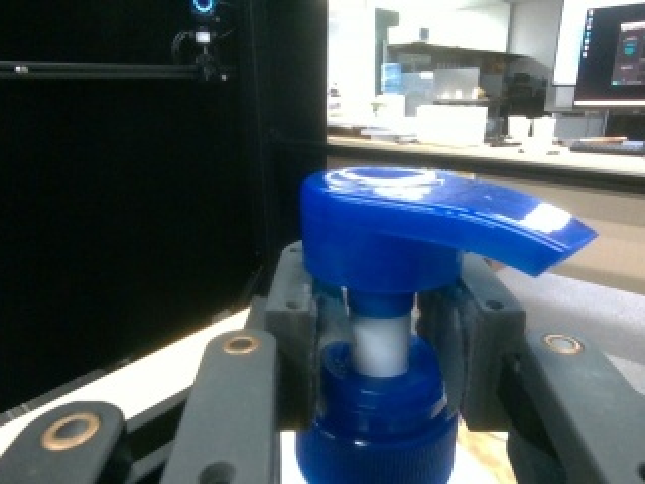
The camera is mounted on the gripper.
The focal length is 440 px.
Camera-wise, the spot at 517,73 or the spot at 83,152, which is closer?
the spot at 83,152
Would you say the spot at 196,321 or the blue collar at 381,404 is farther from the camera?
the spot at 196,321
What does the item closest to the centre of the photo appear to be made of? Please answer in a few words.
Smooth, shiny plastic
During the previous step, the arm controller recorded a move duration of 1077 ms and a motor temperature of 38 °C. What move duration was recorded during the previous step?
The recorded move duration was 1077 ms.
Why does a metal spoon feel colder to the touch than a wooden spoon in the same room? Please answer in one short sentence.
Metal conducts heat away from the hand faster than wood does.
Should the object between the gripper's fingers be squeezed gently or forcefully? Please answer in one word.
Gently
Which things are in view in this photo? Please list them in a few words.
Blue pump dispenser, gripper fingers, monitor, desk, black panel
